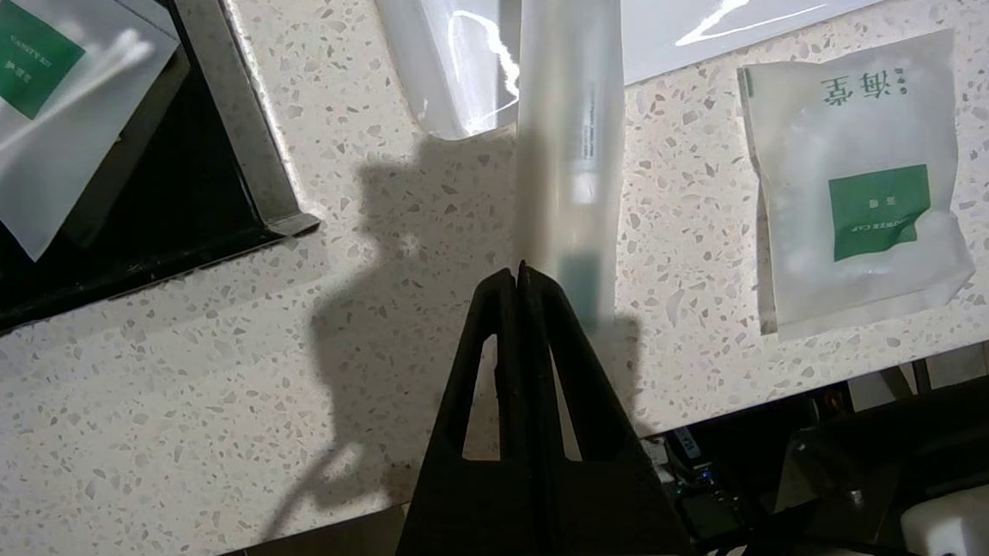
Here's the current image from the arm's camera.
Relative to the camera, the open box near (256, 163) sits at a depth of 17.6 cm.
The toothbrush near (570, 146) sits 18.7 cm from the camera.
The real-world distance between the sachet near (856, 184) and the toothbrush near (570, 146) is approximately 9.2 cm.
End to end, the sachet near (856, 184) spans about 8.9 cm.
